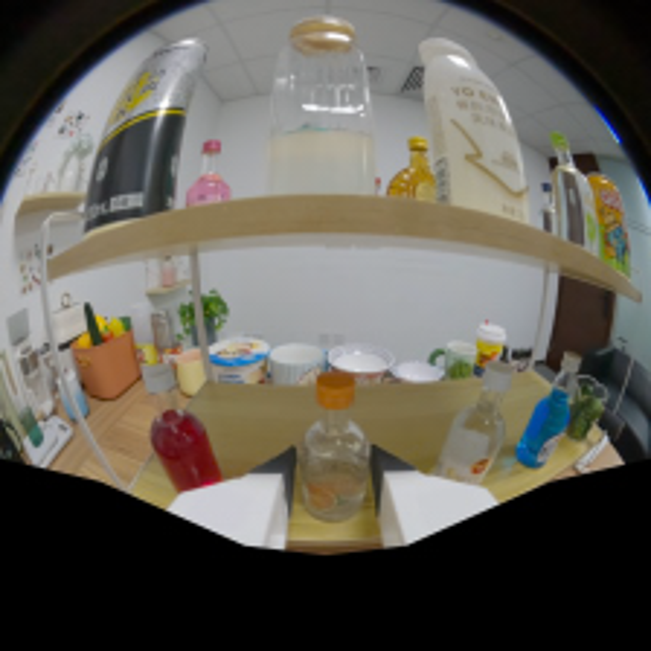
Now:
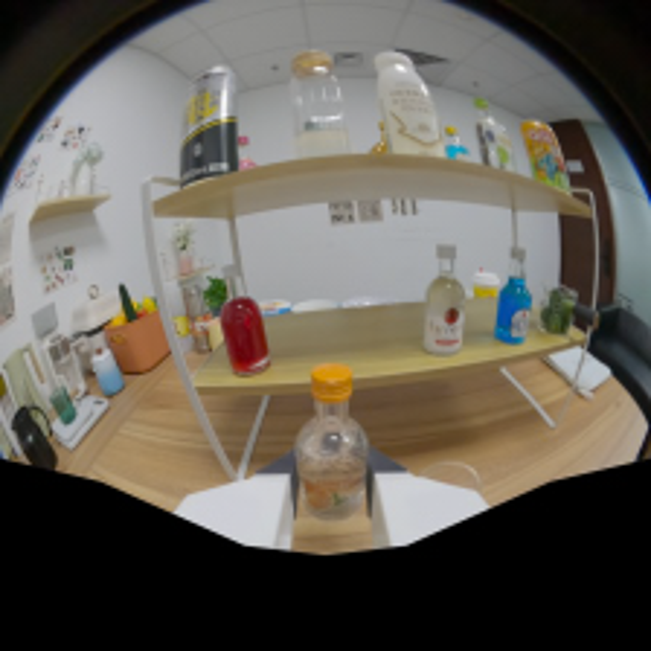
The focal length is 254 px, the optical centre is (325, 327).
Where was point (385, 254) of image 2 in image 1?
[378, 284]
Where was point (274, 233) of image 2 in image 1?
[266, 251]
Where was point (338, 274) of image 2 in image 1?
[328, 301]
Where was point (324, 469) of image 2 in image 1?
moved
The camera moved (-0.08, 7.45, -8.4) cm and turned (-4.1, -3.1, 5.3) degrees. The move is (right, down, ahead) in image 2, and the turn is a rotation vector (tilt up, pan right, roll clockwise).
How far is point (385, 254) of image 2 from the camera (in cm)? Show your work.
Match in image 1: (378, 284)
Lens distortion: small
Corrected for the turn = (378, 284) rotated by (4.1, 3.1, -5.3) degrees = (388, 259)
Shift in y = 259 − 254 = 5 px, too small to triangulate
Depth by eye ≈ 194.4 cm
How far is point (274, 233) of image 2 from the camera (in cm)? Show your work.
Match in image 1: (266, 251)
Lens distortion: small
Corrected for the turn = (266, 251) rotated by (4.1, 3.1, -5.3) degrees = (271, 237)
Shift in y = 237 − 233 = 4 px, too small to triangulate
Depth by eye ≈ 190.0 cm
